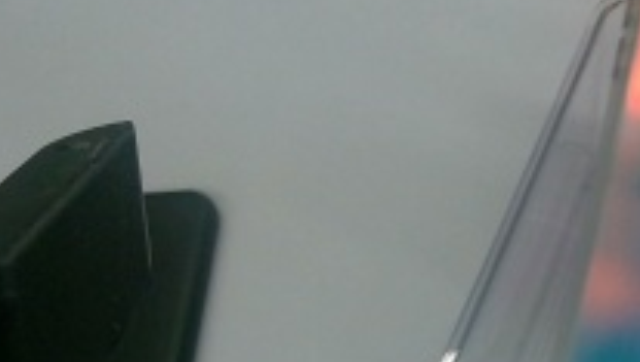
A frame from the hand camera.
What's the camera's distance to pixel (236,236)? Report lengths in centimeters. About 25.4 cm.
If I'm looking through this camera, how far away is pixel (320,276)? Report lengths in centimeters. About 23.5 cm.
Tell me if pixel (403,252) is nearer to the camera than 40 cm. Yes.
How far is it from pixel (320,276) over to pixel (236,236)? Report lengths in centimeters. About 3.8 cm.
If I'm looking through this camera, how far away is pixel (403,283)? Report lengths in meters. About 0.226 m.
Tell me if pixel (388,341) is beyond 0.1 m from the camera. Yes.
